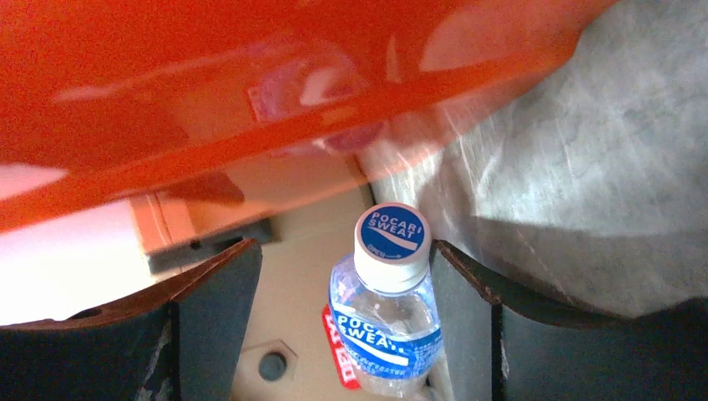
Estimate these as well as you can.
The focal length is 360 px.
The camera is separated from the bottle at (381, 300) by 15.0 cm.
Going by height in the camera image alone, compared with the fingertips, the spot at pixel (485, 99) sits higher.
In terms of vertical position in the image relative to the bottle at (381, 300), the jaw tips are further up.
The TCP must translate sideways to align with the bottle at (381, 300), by 1.5 cm right.
